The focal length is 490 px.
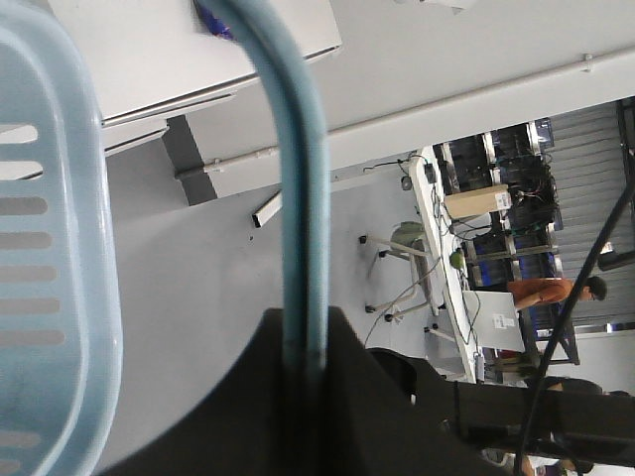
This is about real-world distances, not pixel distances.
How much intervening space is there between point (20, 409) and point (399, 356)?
339 millimetres

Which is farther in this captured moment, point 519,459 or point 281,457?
point 519,459

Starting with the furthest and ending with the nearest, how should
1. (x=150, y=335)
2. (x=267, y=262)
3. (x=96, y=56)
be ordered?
(x=267, y=262), (x=150, y=335), (x=96, y=56)

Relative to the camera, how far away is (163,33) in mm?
554

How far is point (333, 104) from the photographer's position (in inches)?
53.65

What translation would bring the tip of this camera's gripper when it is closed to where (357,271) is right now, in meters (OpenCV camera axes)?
(0.325, 0.318, 3.088)

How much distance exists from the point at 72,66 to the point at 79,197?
6.5 cm

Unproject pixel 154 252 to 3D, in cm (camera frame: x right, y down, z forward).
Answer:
(-47.4, 10.5, 150.8)

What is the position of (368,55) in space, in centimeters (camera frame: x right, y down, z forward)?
(15.6, -42.3, 126.8)

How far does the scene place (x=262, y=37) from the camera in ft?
0.268

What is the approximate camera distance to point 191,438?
0.065 meters

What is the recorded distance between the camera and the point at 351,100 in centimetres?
134.6

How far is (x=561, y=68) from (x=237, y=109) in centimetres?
86.4

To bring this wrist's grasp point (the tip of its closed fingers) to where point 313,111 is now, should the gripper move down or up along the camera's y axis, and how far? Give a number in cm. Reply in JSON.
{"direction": "up", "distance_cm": 4.9}

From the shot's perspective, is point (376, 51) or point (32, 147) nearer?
point (32, 147)

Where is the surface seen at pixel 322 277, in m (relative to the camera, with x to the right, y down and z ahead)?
(0.003, 0.011, 0.093)

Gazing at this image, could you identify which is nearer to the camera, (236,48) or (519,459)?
(519,459)

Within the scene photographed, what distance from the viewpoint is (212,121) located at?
4.936 feet

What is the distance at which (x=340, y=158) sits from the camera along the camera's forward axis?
1443 mm

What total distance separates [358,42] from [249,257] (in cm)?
103.7

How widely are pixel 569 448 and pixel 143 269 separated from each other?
1272 millimetres

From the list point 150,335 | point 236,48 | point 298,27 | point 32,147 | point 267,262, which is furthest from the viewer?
point 267,262

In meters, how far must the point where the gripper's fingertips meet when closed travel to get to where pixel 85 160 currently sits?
0.181

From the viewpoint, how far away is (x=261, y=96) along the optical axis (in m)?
1.427

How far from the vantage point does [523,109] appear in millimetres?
1244

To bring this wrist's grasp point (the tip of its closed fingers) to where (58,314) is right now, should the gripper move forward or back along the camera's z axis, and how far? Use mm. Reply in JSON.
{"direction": "forward", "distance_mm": 139}

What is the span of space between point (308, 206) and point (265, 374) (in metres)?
0.030
